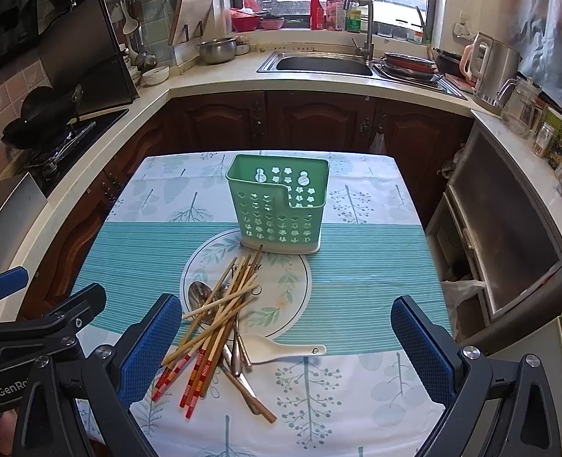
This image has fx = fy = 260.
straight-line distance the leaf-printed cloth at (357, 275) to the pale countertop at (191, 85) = 0.75 m
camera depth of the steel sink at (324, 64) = 0.86 m
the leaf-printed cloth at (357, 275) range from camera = 0.37 m
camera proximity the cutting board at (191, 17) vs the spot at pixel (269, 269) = the spot at pixel (269, 269)
